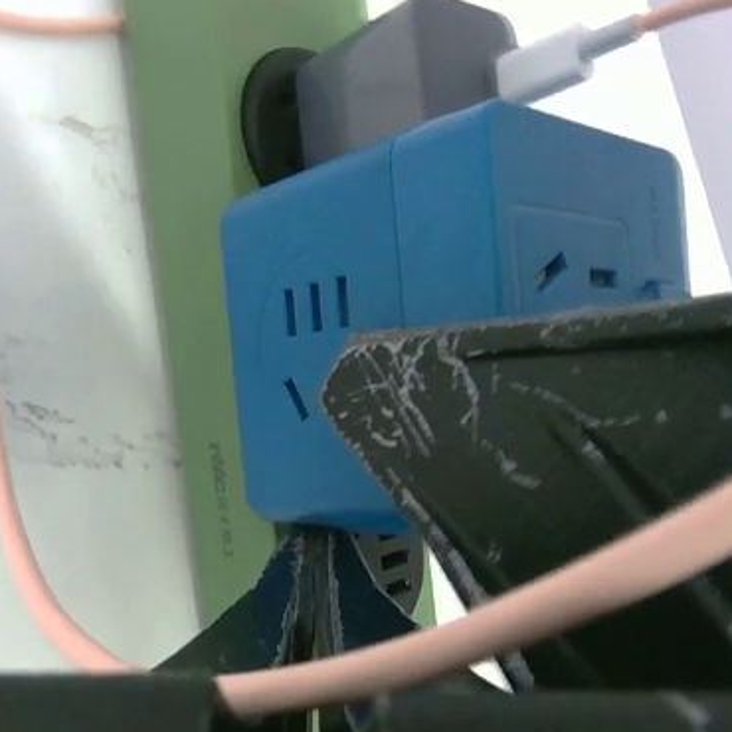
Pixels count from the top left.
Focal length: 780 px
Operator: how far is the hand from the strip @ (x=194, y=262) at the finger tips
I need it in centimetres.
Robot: 6.0 centimetres
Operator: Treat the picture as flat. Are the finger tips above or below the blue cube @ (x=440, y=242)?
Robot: below
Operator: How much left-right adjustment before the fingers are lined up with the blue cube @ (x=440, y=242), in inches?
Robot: 0.7 inches right
